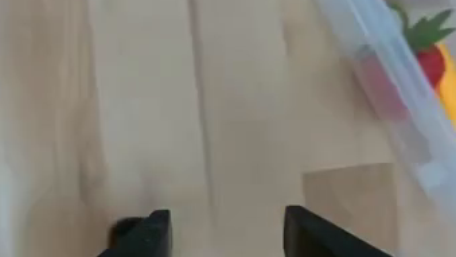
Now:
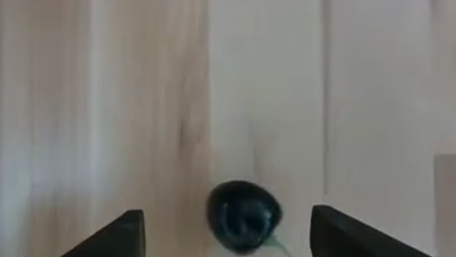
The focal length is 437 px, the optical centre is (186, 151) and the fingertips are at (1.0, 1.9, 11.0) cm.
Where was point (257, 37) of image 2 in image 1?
[140, 88]
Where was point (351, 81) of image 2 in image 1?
[225, 119]
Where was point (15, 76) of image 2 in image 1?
out of view
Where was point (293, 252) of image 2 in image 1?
out of view
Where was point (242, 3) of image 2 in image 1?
[125, 60]
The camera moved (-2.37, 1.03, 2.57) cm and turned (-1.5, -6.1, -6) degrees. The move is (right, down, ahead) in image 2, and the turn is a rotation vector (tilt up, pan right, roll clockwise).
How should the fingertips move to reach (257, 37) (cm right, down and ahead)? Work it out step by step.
In image 1: (140, 88)
Lens distortion: small
Without the rotation = (140, 88) rotated by (1.5, 6.1, 6) degrees = (194, 75)
Parallax in x = 194 − 257 = -63 px
Pixels from centre = 194 − 186 = 8 px
Depth = (focal length × move right − pixels from centre × move ahead) / parallax = (437 × (-2.37) − 8 × 2.57) / (-63) = (-1035.69 − 20.56) / (-63) = -1056.25 / (-63) = 16.8 cm
Right of the camera = (x − centre x) × depth / focal length = (257 − 186) × 16.8 / 437 = 2.7 cm
Down from the camera = (y − centre y) × depth / focal length = (37 − 151) × 16.8 / 437 = -4.4 cm
Offset = (right, down, depth) − fingertips = (2.7, -4.4, 16.8) − (1.0, 1.9, 11.0) = (1.7, -6.3, 5.8) cm
Between the fingers? no
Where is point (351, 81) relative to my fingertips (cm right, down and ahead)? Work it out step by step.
In image 1: (225, 119)
Lens distortion: small
Without the rotation = (225, 119) rotated by (1.5, 6.1, 6) degrees = (276, 114)
Parallax in x = 276 − 351 = -75 px
Pixels from centre = 276 − 186 = 90 px
Depth = (focal length × move right − pixels from centre × move ahead) / parallax = (437 × (-2.37) − 90 × 2.57) / (-75) = (-1035.69 − 231.3) / (-75) = -1266.99 / (-75) = 16.9 cm
Right of the camera = (x − centre x) × depth / focal length = (351 − 186) × 16.9 / 437 = 6.4 cm
Down from the camera = (y − centre y) × depth / focal length = (81 − 151) × 16.9 / 437 = -2.7 cm
Offset = (right, down, depth) − fingertips = (6.4, -2.7, 16.9) − (1.0, 1.9, 11.0) = (5.4, -4.6, 5.9) cm
Between the fingers? no
